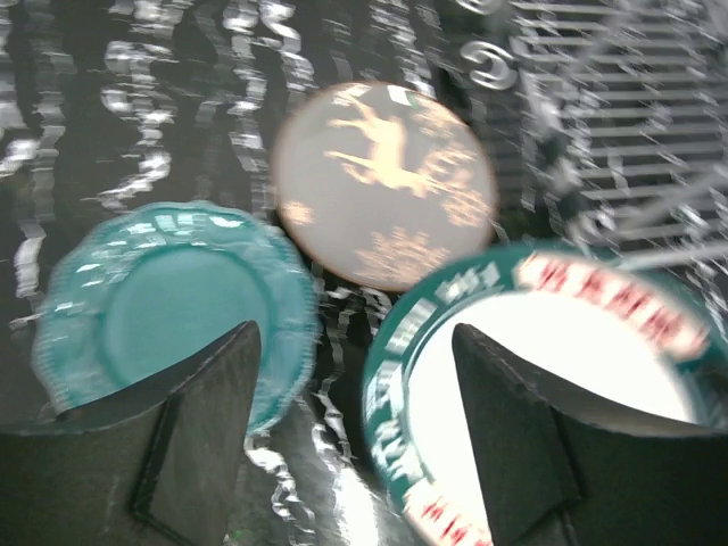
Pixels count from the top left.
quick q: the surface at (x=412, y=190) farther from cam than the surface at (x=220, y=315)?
yes
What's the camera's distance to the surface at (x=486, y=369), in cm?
roughly 11.4 centimeters
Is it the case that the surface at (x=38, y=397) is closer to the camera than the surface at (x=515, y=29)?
yes
